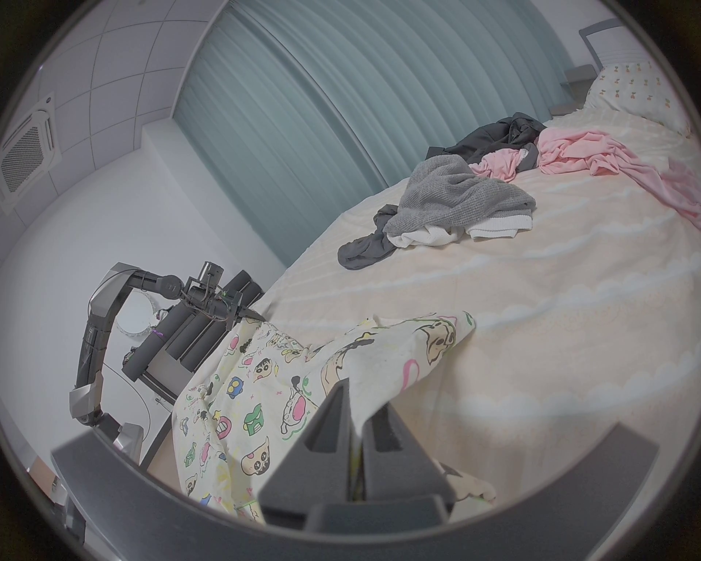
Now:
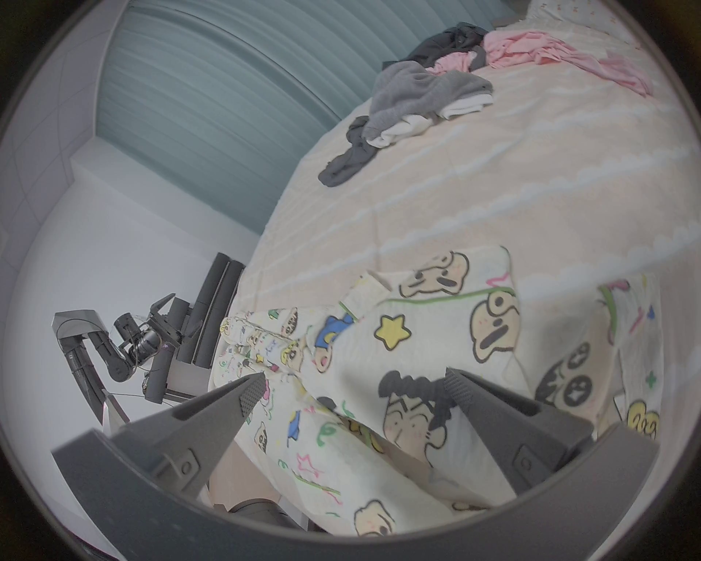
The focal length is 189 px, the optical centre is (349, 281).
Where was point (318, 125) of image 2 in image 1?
[366, 185]
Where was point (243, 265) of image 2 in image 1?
[261, 291]
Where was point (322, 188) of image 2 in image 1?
[337, 264]
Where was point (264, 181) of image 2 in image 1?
[305, 221]
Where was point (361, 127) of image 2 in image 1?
[387, 216]
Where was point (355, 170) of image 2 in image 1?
[368, 263]
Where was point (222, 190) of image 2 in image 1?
[265, 216]
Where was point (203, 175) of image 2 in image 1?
[253, 196]
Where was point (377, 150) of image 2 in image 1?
[394, 248]
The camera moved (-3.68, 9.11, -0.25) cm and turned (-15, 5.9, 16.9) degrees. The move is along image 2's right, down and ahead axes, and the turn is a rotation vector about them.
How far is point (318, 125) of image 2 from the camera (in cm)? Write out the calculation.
Same point in image 1: (366, 185)
Lens distortion: too large to triangulate
Depth ≈ 116.7 cm
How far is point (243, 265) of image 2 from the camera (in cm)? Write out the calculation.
Same point in image 1: (261, 291)
Lens distortion: too large to triangulate
Depth ≈ 204.1 cm
